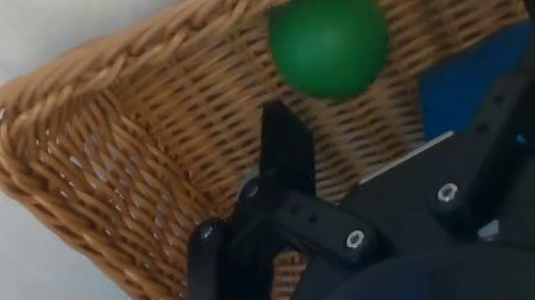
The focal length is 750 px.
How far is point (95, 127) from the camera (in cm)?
30.3
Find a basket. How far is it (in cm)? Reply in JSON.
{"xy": [126, 143], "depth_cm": 31.6}
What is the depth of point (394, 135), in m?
0.32
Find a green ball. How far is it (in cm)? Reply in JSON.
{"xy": [327, 35], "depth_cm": 24.3}
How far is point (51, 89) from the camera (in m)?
0.25
